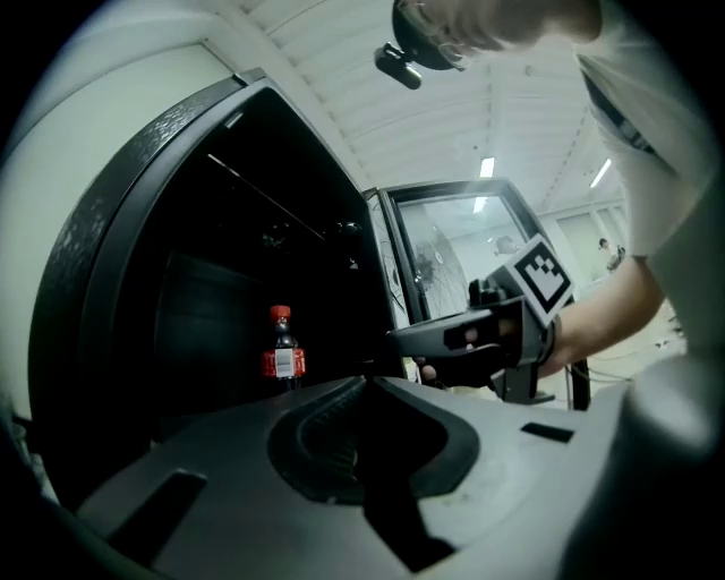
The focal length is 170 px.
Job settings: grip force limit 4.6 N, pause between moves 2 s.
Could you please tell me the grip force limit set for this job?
The grip force limit is 4.6 N.

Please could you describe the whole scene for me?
A fisheye camera looks past the gripper into a dark, box-like compartment whose door, fitted with a glass panel, stands open. A bottle with a red cap and red label stands inside, and a person in a light top leans in from the right with a black device at their hand. Behind them is a bright room with a white ceiling and strip lights, and someone else is visible in the distance.

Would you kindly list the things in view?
In view are a red-capped bottle, a dark compartment with an open glass-panelled door, a gripper, a person with a head-mounted device, a black handheld device with a square marker, and ceiling lights.

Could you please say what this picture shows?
It shows a wide-angle view from a gripper facing an open, dark compartment with a red-capped bottle inside, while a person at the right holds a black device bearing a black-and-white square marker.

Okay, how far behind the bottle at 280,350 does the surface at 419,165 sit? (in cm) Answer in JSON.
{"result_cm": 195.8}

